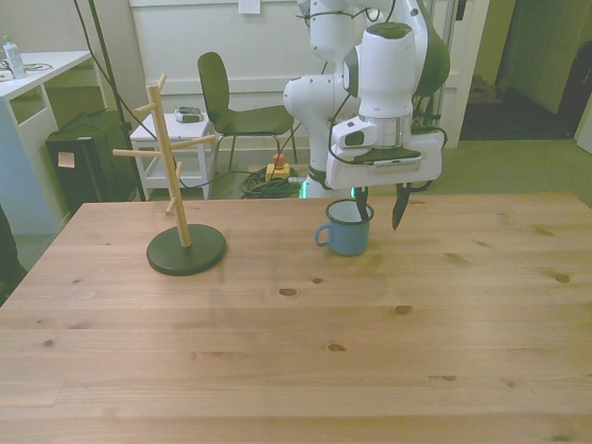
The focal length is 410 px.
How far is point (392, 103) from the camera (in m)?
0.632
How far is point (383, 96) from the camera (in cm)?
62.8
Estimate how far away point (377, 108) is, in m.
0.643
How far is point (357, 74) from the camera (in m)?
0.672
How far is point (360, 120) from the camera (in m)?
0.679
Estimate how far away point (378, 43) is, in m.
0.600
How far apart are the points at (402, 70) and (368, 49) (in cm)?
6.0
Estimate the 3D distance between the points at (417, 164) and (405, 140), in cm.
6.1
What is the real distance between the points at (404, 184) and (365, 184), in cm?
7.3
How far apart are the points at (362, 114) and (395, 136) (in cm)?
6.5
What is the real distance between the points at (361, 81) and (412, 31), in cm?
9.8
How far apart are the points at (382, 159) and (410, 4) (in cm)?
28.7
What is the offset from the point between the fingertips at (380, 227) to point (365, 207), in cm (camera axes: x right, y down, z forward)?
-3.7, -3.7, -3.4
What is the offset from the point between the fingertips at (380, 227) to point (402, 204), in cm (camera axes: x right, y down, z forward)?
3.1, -4.3, -3.5
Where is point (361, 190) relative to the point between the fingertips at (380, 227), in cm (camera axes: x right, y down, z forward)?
-4.8, -6.6, -5.1
